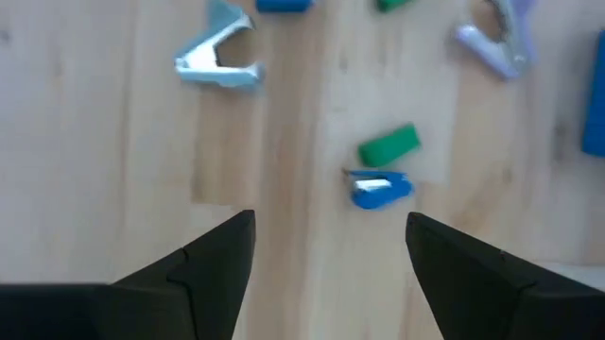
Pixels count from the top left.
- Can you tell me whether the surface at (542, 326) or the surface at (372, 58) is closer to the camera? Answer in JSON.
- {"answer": "surface at (542, 326)"}
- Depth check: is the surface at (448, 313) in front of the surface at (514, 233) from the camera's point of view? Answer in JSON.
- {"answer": true}
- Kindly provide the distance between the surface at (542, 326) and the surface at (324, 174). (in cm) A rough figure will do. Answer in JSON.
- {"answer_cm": 16}
